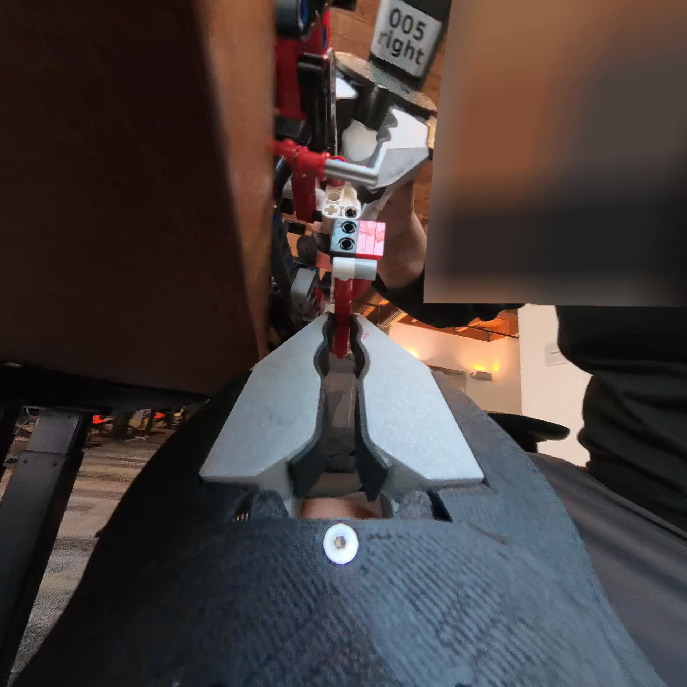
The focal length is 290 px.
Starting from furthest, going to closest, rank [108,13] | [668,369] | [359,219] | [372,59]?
[668,369] > [372,59] > [359,219] > [108,13]

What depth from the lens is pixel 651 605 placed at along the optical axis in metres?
0.198

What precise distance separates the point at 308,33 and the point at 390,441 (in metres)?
0.108

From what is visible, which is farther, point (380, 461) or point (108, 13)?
point (380, 461)

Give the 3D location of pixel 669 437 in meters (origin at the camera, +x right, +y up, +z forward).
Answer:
(0.262, -0.075, 0.231)

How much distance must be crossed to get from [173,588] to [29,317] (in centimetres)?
12.2

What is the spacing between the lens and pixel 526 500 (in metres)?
0.060

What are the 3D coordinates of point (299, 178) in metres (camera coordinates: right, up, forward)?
(-0.016, 0.059, 0.103)

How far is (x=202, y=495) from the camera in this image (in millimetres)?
61

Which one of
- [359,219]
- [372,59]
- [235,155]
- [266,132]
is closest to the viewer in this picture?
[235,155]

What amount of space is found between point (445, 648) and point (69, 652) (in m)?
0.054

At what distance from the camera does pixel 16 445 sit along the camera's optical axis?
2.726 feet

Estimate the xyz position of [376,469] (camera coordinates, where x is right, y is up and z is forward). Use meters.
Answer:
(0.008, -0.031, 0.070)

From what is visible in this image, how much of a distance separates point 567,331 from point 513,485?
299 mm

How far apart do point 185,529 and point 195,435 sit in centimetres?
2.3

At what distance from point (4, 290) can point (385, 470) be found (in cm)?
12.3

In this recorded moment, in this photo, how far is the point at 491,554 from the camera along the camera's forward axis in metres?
0.049

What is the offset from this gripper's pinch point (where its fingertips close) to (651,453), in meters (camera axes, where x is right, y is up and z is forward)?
(0.269, -0.111, 0.099)

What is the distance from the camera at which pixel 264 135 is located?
0.072 meters

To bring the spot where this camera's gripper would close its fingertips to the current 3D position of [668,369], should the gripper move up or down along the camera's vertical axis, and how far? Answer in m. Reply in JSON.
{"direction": "down", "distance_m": 0.036}

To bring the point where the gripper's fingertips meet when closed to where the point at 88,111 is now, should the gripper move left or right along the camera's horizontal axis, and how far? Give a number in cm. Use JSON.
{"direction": "left", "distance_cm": 3.3}

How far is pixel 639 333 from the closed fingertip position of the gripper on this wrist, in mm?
258

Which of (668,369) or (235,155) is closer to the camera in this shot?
(235,155)

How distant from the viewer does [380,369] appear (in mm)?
97

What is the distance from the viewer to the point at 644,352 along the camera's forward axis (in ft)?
0.788

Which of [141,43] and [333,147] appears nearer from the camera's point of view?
[141,43]

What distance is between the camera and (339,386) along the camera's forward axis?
4.820ft
